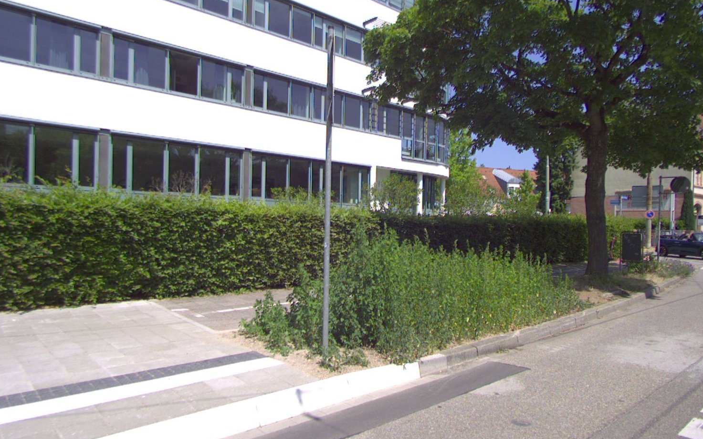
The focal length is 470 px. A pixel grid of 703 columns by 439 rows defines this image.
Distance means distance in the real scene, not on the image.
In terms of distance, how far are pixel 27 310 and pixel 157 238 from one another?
2.17m

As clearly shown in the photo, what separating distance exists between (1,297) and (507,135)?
386 inches

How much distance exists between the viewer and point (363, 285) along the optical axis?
5.51 m

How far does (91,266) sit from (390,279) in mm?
5014

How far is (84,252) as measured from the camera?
7.34 metres

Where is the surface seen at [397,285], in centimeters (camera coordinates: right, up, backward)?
(55, -77, -574)

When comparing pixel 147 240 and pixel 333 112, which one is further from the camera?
pixel 147 240

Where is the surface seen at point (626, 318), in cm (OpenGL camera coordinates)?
(481, -167, -846)

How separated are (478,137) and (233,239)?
18.2 ft

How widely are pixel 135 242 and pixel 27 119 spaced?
27.5 feet

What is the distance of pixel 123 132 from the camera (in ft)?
49.4

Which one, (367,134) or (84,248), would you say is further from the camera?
(367,134)

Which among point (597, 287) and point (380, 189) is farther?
point (380, 189)

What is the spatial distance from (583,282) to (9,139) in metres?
18.7

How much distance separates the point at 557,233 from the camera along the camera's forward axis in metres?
18.0

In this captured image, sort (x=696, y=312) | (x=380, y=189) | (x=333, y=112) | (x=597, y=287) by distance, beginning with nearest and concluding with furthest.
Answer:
(x=333, y=112), (x=696, y=312), (x=597, y=287), (x=380, y=189)

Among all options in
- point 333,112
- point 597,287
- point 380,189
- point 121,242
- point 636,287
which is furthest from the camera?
point 380,189

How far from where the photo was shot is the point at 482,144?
33.4 feet

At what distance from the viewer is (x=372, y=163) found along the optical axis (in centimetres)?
2278

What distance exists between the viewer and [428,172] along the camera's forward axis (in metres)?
25.9

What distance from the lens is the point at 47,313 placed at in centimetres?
659

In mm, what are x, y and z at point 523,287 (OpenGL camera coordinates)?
(2737, -1053, -7643)

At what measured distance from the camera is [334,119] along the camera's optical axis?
16.9 ft
